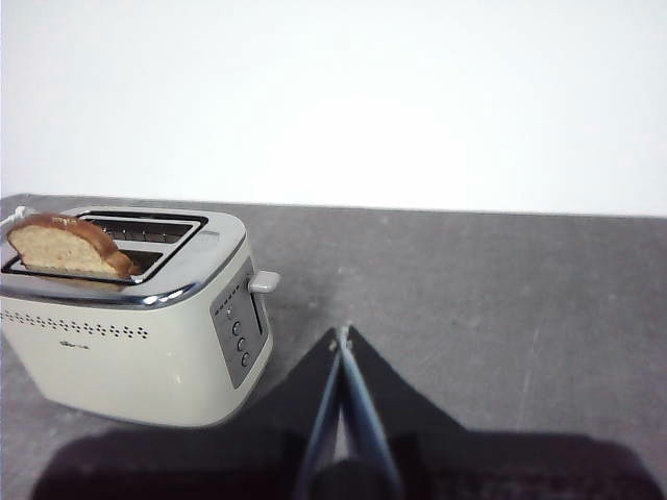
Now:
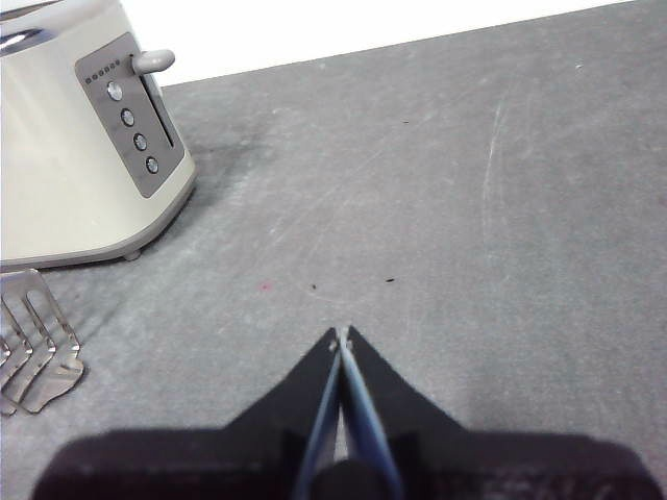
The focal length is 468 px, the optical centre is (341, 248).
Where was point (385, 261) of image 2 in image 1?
out of view
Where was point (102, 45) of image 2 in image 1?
[230, 279]
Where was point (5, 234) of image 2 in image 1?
[122, 402]
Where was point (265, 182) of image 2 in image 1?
hidden
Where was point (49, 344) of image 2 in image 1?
out of view
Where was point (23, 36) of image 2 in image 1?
[181, 291]
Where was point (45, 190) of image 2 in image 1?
[165, 385]
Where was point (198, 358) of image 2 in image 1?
out of view
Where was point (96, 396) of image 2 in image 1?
out of view
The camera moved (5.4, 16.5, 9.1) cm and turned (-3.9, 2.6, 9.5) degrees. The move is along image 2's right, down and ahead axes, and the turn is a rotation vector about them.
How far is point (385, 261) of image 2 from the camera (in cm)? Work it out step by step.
Same point in image 1: out of view, so can't triangulate
Depth by eye ≈ 32.4 cm
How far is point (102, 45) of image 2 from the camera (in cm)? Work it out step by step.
Same point in image 1: (230, 279)
Lens distortion: small
Corrected for the turn = (230, 279) rotated by (3.9, -2.6, -9.5) degrees = (212, 267)
Parallax in y = 267 - 45 = 222 px
Pixels from centre = 267 - 248 = 19 px
Depth = (focal length · move down - pixels from centre · move ahead) / parallax = (468 · 16.5 - 19 · 9.1) / 222 = (7722 - 172.9) / 222 = 7549.1 / 222 = 34.0 cm
